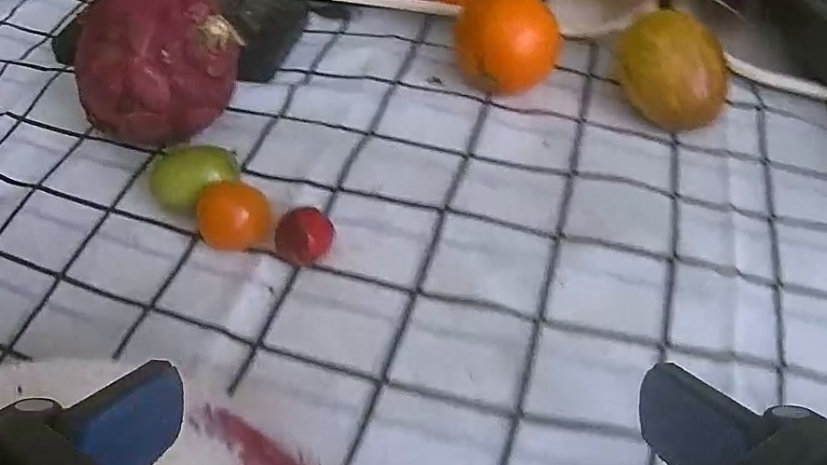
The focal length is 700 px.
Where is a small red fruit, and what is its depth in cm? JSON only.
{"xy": [304, 234], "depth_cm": 26.0}
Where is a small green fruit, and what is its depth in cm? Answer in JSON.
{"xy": [190, 176], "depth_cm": 27.6}
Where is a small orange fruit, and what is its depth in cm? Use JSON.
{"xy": [234, 215], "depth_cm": 26.5}
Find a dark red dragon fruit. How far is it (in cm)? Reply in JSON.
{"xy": [158, 74], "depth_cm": 27.7}
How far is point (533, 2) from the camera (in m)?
0.321
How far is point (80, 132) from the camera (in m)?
0.329
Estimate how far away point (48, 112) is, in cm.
34.0
